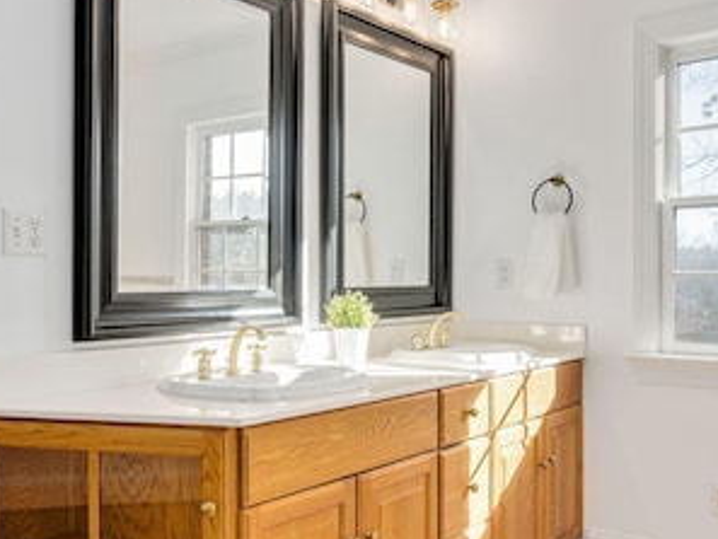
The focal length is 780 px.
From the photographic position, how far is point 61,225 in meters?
1.96

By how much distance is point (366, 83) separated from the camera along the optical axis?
9.79 feet

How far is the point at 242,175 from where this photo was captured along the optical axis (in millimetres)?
2438

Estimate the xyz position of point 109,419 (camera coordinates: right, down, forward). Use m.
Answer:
(-0.55, 0.33, 1.68)

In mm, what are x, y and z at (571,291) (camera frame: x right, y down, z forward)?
(836, 88, 3141)

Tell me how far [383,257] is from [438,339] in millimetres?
391

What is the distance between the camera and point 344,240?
2.86 m

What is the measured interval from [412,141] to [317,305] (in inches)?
34.4

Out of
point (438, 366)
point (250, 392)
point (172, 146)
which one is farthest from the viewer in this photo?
point (438, 366)

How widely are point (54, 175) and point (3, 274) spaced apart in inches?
11.3

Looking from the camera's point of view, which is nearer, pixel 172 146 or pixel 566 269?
pixel 172 146

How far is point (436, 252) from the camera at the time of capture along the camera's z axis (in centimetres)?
332

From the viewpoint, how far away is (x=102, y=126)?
6.60 feet

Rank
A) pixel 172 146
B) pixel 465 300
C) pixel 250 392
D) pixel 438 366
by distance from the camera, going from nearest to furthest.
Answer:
pixel 250 392 < pixel 172 146 < pixel 438 366 < pixel 465 300

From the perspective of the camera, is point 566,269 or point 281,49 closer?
point 281,49

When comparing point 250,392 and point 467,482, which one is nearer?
point 250,392

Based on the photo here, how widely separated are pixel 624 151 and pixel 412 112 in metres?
0.83

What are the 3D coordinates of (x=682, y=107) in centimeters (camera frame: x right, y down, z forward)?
(122, -61, 304)

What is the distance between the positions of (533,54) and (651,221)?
0.84 metres

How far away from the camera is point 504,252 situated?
3313mm

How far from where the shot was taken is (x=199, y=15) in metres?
2.30

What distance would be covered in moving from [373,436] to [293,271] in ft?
2.49

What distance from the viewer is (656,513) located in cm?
297
